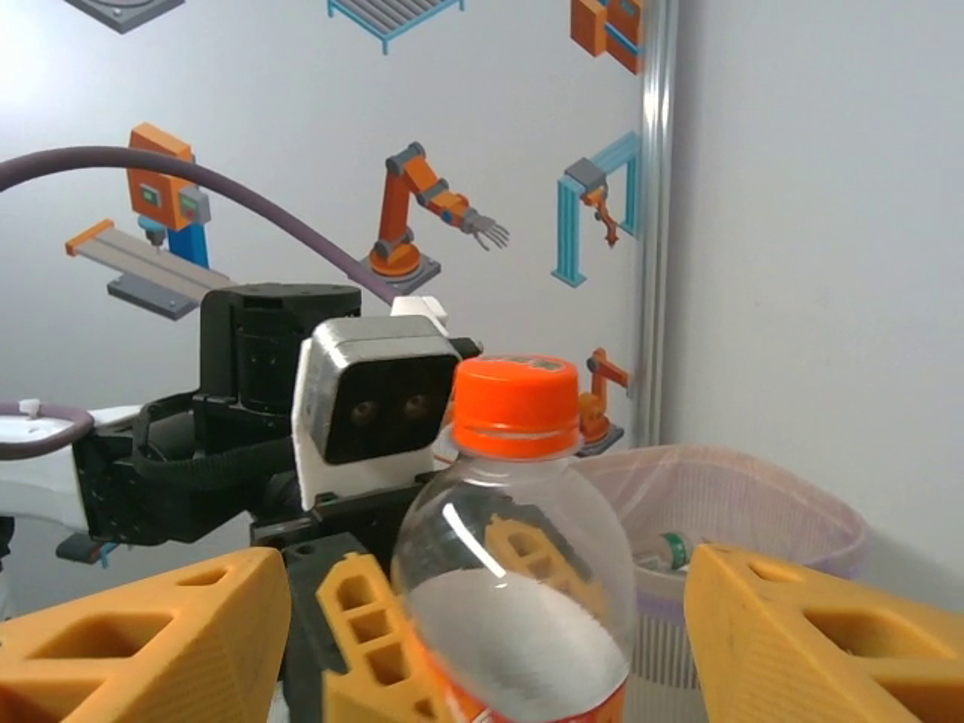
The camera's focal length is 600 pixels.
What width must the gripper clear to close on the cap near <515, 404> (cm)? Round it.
3

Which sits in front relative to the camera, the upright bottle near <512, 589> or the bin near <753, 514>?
upright bottle

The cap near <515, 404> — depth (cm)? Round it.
13

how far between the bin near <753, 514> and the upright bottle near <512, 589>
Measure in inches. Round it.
23

